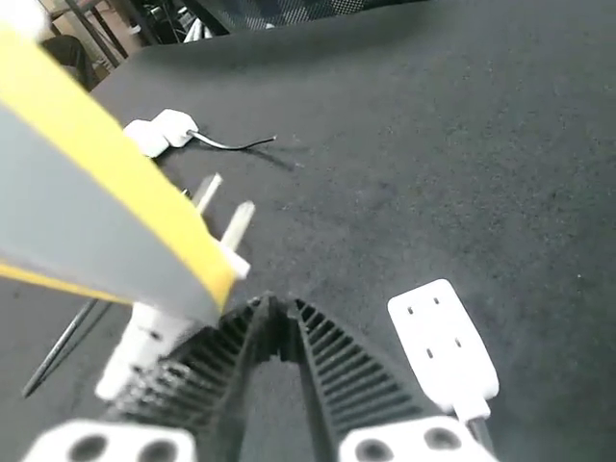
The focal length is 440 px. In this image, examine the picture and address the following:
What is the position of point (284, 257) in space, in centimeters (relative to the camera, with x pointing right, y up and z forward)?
(-1.1, -1.9, 25.7)

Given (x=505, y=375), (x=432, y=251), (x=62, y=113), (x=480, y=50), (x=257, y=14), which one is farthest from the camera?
(x=257, y=14)

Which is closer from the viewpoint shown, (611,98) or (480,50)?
(611,98)

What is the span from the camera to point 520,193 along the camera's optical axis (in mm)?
218

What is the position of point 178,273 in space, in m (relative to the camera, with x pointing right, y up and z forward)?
(-0.022, -0.009, 0.076)

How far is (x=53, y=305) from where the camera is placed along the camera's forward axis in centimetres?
32.4

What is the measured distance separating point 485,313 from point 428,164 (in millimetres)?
97

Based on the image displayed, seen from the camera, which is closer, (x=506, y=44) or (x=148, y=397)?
(x=148, y=397)

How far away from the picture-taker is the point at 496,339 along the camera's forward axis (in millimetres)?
183

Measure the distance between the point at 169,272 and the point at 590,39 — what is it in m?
0.29

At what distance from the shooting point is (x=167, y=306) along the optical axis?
0.08 m

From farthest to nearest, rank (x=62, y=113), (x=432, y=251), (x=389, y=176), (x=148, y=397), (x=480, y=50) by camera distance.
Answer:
1. (x=480, y=50)
2. (x=389, y=176)
3. (x=432, y=251)
4. (x=148, y=397)
5. (x=62, y=113)

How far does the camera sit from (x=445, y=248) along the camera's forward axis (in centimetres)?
21.8

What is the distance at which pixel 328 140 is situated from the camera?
303mm

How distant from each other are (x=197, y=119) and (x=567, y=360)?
0.33 m

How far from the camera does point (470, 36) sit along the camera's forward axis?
1.008 feet

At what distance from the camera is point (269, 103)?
0.36 m

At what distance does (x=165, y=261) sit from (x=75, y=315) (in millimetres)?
279

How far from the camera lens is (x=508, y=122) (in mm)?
248

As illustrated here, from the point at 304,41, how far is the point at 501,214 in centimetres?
26.5

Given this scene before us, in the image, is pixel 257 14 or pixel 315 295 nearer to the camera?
pixel 315 295

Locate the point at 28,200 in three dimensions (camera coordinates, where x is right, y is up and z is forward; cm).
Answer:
(-3.2, 0.3, 5.1)

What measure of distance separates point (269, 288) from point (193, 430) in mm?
169
